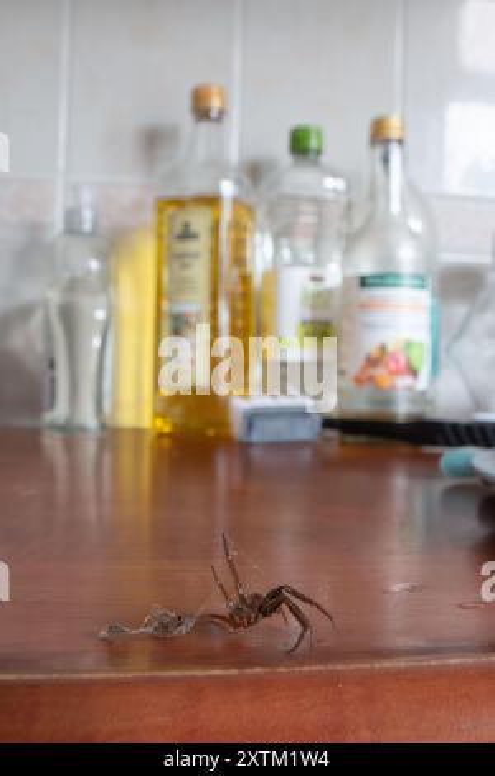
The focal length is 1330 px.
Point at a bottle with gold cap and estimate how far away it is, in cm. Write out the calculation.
Location: (202, 273)
Endpoints: (195, 431), (212, 85)
Size in pixels = √((212 - 195)² + (431 - 85)²) = 346 px
Real size ≈ 30.8 cm
Depth = focal length × real size / size in pixels = 1330 × 30.8 / 346 = 118.4 cm
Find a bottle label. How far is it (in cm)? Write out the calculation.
Location: (188, 269)
Endpoints: (187, 337), (192, 205)
Size in pixels = √((192 - 187)² + (337 - 205)²) = 132 px
Real size ≈ 11.6 cm
Depth = focal length × real size / size in pixels = 1330 × 11.6 / 132 = 116.9 cm
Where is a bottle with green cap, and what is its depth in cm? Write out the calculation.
Location: (302, 250)
Endpoints: (292, 392), (309, 124)
Size in pixels = √((309 - 292)² + (392 - 124)²) = 269 px
Real size ≈ 25.6 cm
Depth = focal length × real size / size in pixels = 1330 × 25.6 / 269 = 126.6 cm
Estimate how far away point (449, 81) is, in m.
1.356
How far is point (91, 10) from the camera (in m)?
1.285
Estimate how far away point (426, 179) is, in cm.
134.5
